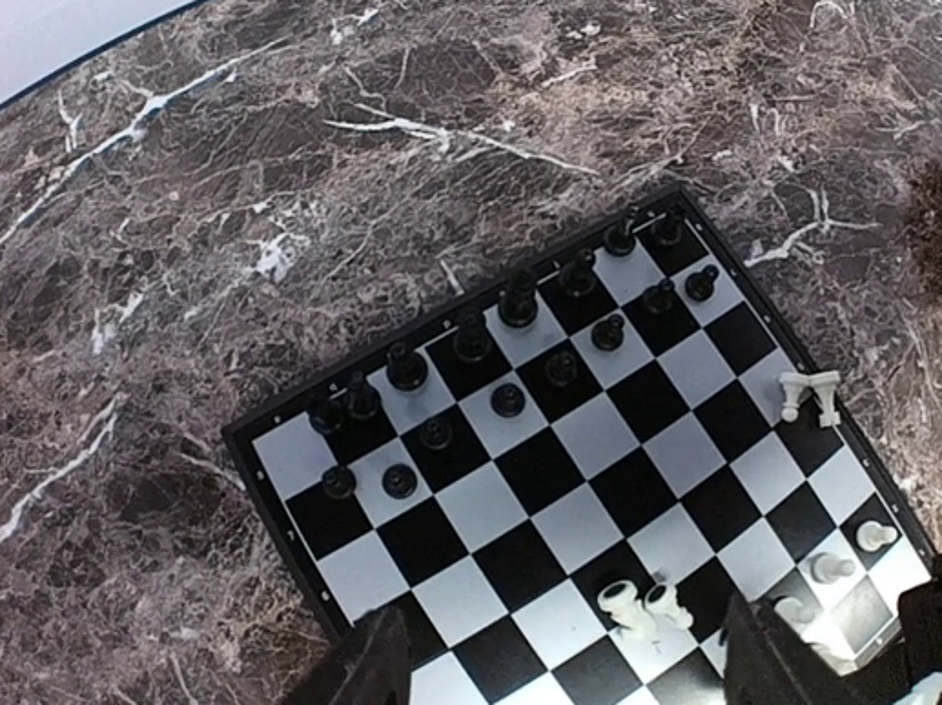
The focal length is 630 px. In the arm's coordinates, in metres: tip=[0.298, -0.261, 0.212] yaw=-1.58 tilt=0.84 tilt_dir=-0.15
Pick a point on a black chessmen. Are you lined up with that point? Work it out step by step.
Black chessmen: at (405, 363)
Going straight down, the gripper lands at: (503, 592)
Gap right in the image ≈ -0.047 m
Gap up in the image ≈ 0.103 m
Image right, in the arm's axes = (cos(yaw), sin(yaw)) = (cos(-1.58), sin(-1.58)) = (-0.009, -1.000)
Image up, in the arm's axes = (-sin(yaw), cos(yaw)) = (1.000, -0.009)
Move = gap right × image right + gap up × image up = -0.047 × (-0.009, -1.000) + 0.103 × (1.000, -0.009) = (0.103, 0.046) m
New position = tip + move = (0.298, -0.261) + (0.103, 0.046) = (0.401, -0.215) m
Distance to move = √(0.103² + 0.046²) = 0.113 m
Lined up (within 0.02 m)? 0.113 ≥ 0.02, so no
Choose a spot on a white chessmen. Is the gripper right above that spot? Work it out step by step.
White chessmen: at (873, 536)
Going straight down, the gripper lands at: (503, 592)
Gap right in the image ≈ 0.188 m
Gap up in the image ≈ 0.015 m
Image right, in the arm's axes = (cos(yaw), sin(yaw)) = (cos(-1.58), sin(-1.58)) = (-0.009, -1.000)
Image up, in the arm's axes = (-sin(yaw), cos(yaw)) = (1.000, -0.009)
Move = gap right × image right + gap up × image up = 0.188 × (-0.009, -1.000) + 0.015 × (1.000, -0.009) = (0.013, -0.188) m
New position = tip + move = (0.298, -0.261) + (0.013, -0.188) = (0.311, -0.449) m
Distance to move = √(0.013² + (-0.188)²) = 0.188 m
Lined up (within 0.02 m)? 0.188 ≥ 0.02, so no
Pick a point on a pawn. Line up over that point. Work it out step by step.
Pawn: at (607, 332)
Going straight down, the gripper lands at: (503, 592)
Gap right in the image ≈ 0.048 m
Gap up in the image ≈ 0.122 m
Image right, in the arm's axes = (cos(yaw), sin(yaw)) = (cos(-1.58), sin(-1.58)) = (-0.009, -1.000)
Image up, in the arm's axes = (-sin(yaw), cos(yaw)) = (1.000, -0.009)
Move = gap right × image right + gap up × image up = 0.048 × (-0.009, -1.000) + 0.122 × (1.000, -0.009) = (0.122, -0.049) m
New position = tip + move = (0.298, -0.261) + (0.122, -0.049) = (0.420, -0.310) m
Distance to move = √(0.122² + (-0.049)²) = 0.131 m
Lined up before moving (within 0.02 m)? 0.131 ≥ 0.02, so no
